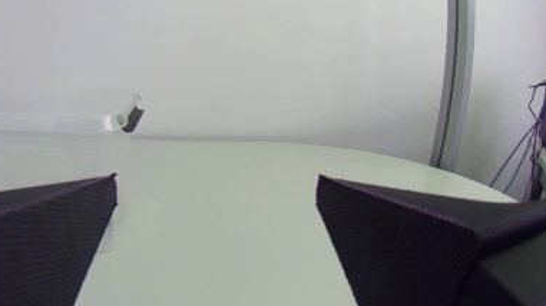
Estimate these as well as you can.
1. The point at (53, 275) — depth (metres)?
0.060 metres
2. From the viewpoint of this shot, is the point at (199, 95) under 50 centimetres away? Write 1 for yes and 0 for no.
0
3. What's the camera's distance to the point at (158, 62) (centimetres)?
72.2 centimetres
